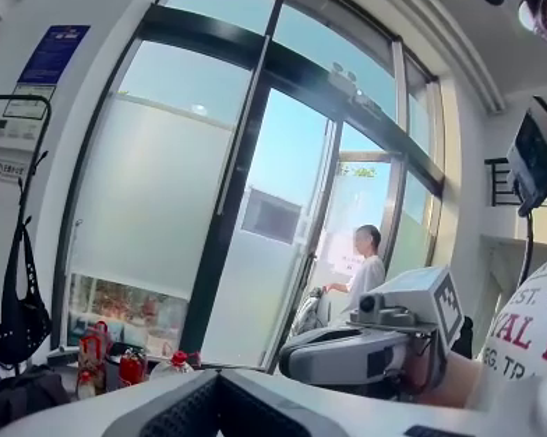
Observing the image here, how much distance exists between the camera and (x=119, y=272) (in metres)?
1.130

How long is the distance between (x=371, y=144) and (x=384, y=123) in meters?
0.262

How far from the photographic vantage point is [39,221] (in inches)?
26.55

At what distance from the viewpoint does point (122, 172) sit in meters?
1.177

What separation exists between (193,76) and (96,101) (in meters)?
0.723

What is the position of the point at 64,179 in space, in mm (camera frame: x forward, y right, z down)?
(867, -1160, -307)

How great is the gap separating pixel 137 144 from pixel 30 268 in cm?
101.6

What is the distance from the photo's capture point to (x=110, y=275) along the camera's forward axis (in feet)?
3.619

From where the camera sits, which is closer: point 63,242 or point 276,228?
point 63,242

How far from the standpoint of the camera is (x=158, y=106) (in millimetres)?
1318

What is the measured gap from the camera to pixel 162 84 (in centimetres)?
134.5

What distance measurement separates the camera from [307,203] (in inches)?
69.04

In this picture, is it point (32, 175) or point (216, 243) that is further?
point (216, 243)

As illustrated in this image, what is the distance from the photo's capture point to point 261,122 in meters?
1.573

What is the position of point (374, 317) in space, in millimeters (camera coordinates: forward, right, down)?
(192, 104, 91)

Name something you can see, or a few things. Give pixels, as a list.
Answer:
- black tubular metal coat rack (4,97)

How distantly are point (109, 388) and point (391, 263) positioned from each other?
2.636 meters

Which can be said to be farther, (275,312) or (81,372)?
(275,312)
